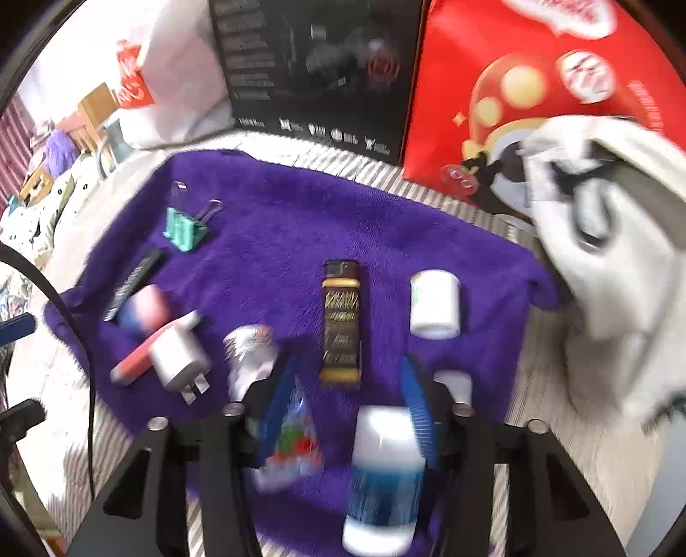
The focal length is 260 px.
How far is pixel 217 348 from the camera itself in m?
0.153

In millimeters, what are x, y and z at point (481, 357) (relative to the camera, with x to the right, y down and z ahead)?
(80, 40, 141)

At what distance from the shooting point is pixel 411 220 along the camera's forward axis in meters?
0.161

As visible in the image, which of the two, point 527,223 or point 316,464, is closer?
point 316,464

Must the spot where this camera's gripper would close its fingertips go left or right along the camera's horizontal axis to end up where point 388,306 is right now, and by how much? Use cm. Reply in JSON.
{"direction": "right", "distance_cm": 2.4}

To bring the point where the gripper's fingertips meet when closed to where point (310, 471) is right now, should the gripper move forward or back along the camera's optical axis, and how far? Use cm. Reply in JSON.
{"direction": "back", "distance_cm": 2.1}

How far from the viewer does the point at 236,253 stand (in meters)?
0.182

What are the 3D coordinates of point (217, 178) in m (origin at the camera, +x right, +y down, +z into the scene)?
(-0.115, -0.099, 0.195)

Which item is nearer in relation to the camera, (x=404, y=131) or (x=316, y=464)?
(x=316, y=464)

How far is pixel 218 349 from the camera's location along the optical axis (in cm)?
15.2

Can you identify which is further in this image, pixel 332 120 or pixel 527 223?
pixel 332 120

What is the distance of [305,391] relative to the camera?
0.142 m

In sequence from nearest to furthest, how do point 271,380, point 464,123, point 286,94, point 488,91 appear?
point 271,380
point 488,91
point 464,123
point 286,94

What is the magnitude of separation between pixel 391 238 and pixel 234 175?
0.454 ft

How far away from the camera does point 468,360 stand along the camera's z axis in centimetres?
14.6

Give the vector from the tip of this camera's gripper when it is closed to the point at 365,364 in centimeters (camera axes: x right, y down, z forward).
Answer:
(0.9, 0.6, 2.0)

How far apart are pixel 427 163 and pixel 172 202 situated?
23.7cm

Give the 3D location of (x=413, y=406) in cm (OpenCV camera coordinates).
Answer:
(2.5, 4.5, 9.5)

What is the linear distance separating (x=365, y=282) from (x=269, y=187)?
10.4cm

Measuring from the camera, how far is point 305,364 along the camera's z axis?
5.87 inches

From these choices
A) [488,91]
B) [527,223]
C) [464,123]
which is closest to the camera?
[488,91]

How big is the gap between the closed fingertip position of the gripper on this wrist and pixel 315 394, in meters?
0.032

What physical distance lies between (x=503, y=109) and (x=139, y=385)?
310mm

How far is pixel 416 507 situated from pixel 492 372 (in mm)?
82

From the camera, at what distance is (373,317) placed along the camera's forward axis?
16.1 cm

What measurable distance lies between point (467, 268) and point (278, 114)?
23.9 centimetres

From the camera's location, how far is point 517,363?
4.59 inches
